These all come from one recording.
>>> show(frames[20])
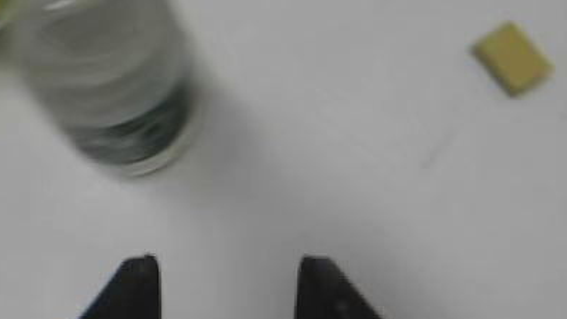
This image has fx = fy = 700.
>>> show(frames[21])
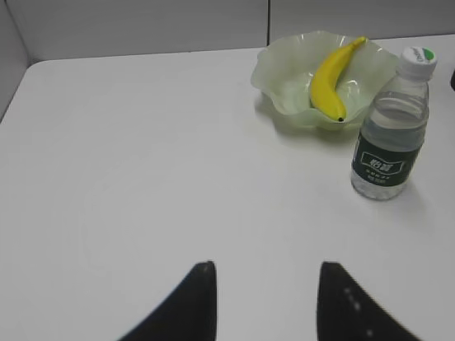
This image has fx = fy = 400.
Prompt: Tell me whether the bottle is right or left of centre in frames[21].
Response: right

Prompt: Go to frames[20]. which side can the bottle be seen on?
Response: left

